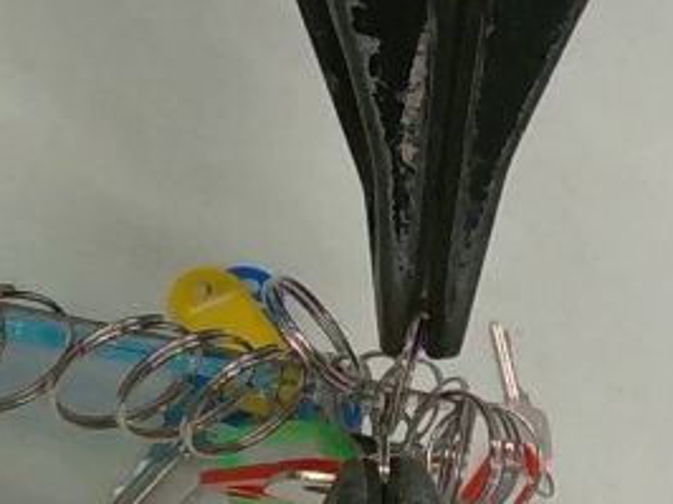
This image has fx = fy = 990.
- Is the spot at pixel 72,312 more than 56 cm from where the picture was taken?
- no
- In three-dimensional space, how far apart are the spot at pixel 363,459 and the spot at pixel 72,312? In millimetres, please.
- approximately 139 mm
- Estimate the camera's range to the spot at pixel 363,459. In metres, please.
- approximately 0.139 m
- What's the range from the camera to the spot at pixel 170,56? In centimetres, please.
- approximately 29.5 cm
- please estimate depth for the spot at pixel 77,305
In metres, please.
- approximately 0.259 m
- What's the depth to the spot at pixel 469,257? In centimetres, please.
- approximately 14.4 cm
